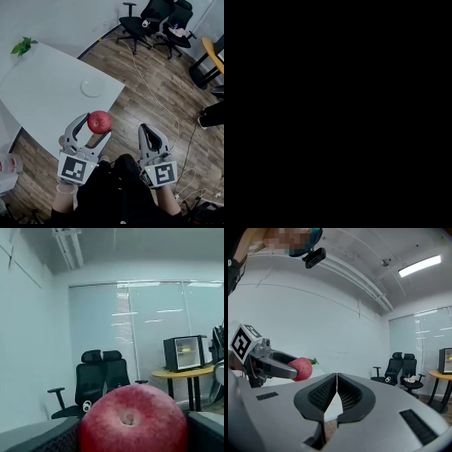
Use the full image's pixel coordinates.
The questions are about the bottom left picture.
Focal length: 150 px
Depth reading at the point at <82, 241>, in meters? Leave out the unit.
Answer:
2.71
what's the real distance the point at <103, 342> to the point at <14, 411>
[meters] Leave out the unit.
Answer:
1.67
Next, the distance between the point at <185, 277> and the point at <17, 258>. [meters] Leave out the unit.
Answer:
2.77
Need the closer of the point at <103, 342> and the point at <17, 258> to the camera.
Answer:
point at <17, 258>
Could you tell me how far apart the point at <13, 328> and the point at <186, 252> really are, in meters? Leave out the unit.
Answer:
3.28
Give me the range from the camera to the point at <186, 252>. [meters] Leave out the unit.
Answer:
2.73
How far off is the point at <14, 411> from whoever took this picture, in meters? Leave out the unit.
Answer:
1.22
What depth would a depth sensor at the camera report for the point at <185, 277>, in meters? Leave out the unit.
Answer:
2.71
